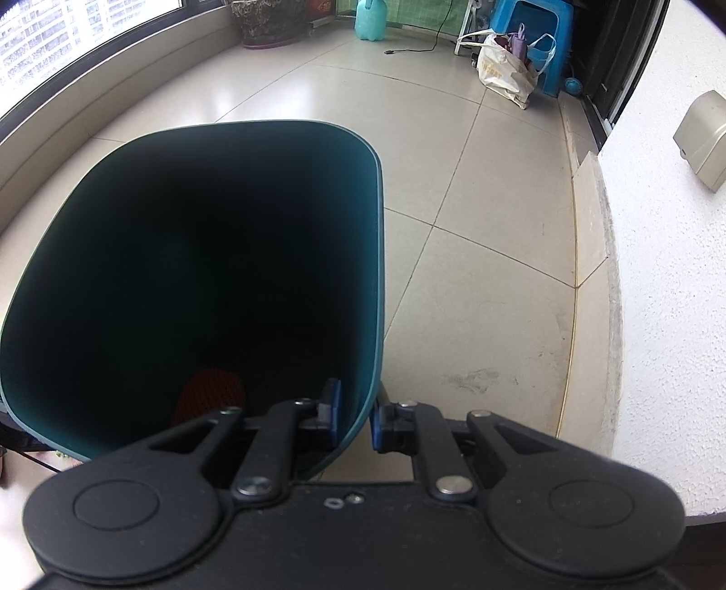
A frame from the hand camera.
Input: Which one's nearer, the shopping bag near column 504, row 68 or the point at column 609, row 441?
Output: point at column 609, row 441
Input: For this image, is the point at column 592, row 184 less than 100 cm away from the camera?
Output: Yes
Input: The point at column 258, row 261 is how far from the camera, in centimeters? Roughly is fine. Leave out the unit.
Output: 30
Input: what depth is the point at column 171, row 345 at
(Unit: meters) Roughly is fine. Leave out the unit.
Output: 0.30
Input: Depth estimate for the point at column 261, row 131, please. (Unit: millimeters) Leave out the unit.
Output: 192
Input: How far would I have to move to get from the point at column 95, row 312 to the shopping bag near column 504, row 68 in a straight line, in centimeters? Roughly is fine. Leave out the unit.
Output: 118
